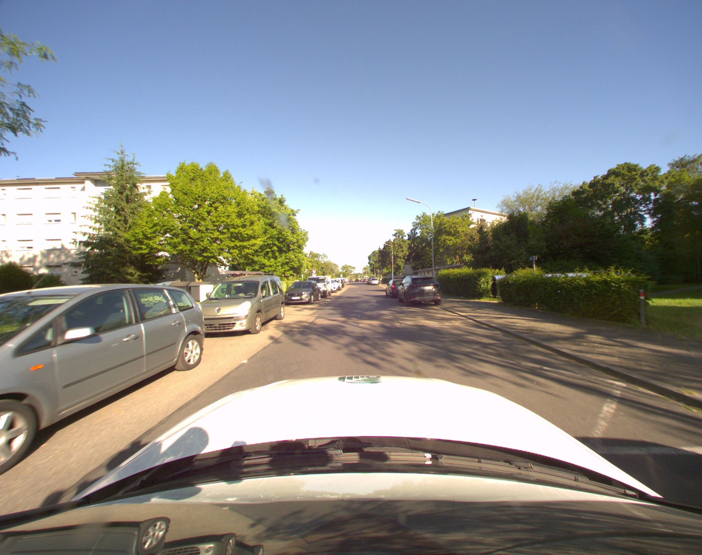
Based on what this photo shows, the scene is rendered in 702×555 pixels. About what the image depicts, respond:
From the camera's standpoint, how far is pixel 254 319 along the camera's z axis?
25.1 feet

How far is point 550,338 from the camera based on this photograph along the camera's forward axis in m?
6.23

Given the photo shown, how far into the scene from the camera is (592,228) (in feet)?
56.3

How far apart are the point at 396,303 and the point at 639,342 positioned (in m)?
11.1

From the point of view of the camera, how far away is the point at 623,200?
32.3 m

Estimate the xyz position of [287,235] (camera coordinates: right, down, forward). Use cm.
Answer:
(-695, -403, 2653)

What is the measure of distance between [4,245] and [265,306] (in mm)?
38727

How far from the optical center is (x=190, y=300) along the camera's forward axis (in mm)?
5152

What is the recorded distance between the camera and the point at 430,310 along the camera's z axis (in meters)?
12.5

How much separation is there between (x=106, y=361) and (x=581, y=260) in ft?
78.6

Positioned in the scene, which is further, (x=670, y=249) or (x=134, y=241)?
(x=670, y=249)

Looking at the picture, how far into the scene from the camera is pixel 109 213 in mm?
20735

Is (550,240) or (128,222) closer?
(550,240)

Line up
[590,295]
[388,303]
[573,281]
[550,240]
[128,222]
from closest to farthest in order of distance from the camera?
[590,295] → [573,281] → [388,303] → [550,240] → [128,222]

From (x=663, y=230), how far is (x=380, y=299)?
3620 centimetres

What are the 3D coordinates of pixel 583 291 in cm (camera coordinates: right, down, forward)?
(717, 48, 826)

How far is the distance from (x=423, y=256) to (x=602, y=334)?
60.8 meters

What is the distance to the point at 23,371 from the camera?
240 cm

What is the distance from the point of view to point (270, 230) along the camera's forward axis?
28.0 m

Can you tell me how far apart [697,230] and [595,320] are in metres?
49.0

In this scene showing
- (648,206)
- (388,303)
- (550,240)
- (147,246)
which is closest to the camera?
(388,303)

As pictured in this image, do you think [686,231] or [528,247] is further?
[686,231]

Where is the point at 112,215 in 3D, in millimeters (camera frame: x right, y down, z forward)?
(-19254, -4753, 20808)
